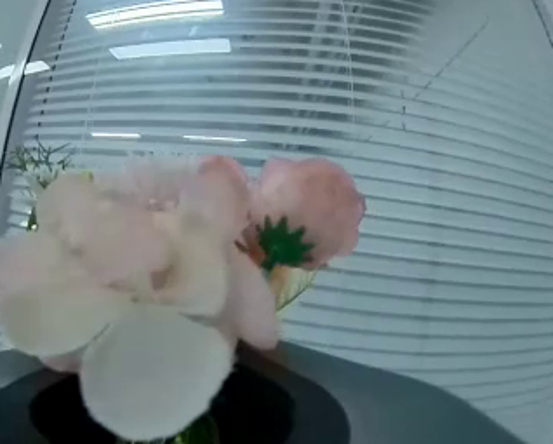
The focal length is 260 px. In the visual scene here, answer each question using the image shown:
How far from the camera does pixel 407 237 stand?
1.089 ft

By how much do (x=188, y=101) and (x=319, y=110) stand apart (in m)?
0.169

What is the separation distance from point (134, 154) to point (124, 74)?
0.134 m

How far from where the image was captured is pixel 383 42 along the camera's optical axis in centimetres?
34.0

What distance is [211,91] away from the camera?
0.315 m

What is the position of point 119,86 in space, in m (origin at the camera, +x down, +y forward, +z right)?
(-0.202, 0.303, -0.217)

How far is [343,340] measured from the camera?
1.046ft

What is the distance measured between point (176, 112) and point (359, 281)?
1.017 feet

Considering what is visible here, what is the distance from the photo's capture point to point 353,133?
1.082 ft

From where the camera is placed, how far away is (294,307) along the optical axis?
0.314 m

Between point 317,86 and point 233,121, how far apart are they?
118 mm

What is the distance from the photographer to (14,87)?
0.263 m

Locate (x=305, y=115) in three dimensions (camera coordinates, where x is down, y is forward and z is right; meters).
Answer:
(-0.130, 0.324, 0.040)

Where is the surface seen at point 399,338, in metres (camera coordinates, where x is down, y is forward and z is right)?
(0.141, 0.326, 0.157)

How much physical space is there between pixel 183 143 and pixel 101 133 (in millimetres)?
129

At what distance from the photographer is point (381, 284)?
32.6 cm

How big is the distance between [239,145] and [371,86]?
0.193 m

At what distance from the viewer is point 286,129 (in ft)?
1.055
